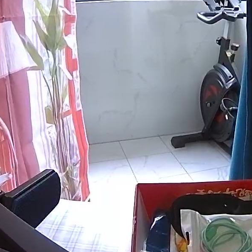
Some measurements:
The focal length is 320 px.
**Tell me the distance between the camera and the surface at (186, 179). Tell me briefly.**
6 ft, roughly.

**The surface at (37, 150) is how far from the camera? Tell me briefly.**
3 ft.

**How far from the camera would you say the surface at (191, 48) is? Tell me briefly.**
Its depth is about 7 ft.

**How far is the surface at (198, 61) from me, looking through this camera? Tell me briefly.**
The surface at (198, 61) sits about 7 ft away.

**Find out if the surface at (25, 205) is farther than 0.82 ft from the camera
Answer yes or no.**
No

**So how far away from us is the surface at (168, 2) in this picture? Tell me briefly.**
Depth: 7 ft.

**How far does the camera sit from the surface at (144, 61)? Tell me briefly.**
Looks like 7 ft.

